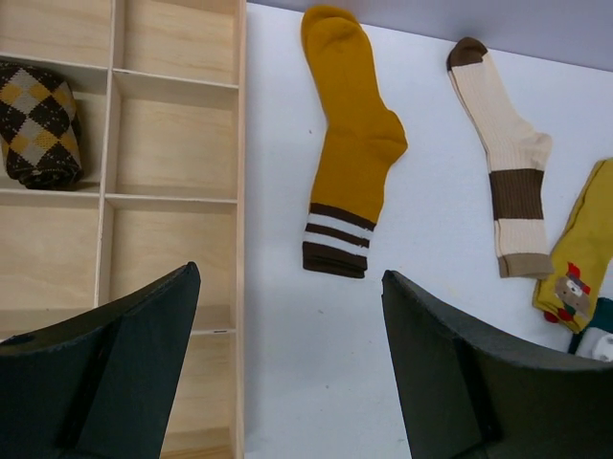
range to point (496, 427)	63 millimeters
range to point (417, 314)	104 millimeters
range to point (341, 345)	390 millimeters
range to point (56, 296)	314 millimeters
